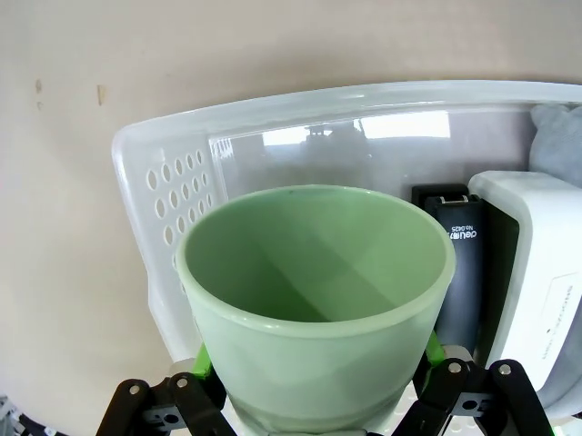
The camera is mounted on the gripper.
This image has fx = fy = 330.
Tell me: the white box seen at x=546, y=273 or the surface at x=538, y=66, which is nearer the camera? Reply in plain English.
Answer: The white box seen at x=546, y=273 is nearer the lens.
Tell me: the basket seen at x=174, y=209 or the surface at x=142, y=347, which is nearer the camera? Reply in plain English.
Answer: The basket seen at x=174, y=209 is nearer the lens.
Tell me: the surface at x=369, y=168 or the cup seen at x=314, y=291, which is nearer the camera? Reply in plain English.
Answer: The cup seen at x=314, y=291 is nearer the lens.
Tell me: the surface at x=496, y=259 or the surface at x=145, y=161, which is nearer the camera? Reply in plain English.
Answer: The surface at x=145, y=161 is nearer the lens.
Tell me: the surface at x=101, y=233 or the surface at x=356, y=115, which is nearer the camera? Reply in plain English.
Answer: The surface at x=356, y=115 is nearer the lens.
Work out how far the basket seen at x=174, y=209 is from the white box seen at x=546, y=273. Round it. Reply in plain English.
Answer: Close to 0.17m.
How far from the surface at x=145, y=161 is the surface at x=356, y=115? Round it. Reply in plain English.
Answer: 0.11m
I'd like to know the distance between the cup seen at x=314, y=291 and the surface at x=538, y=66. Round it. Reply in plain English.
Answer: 0.19m or so.
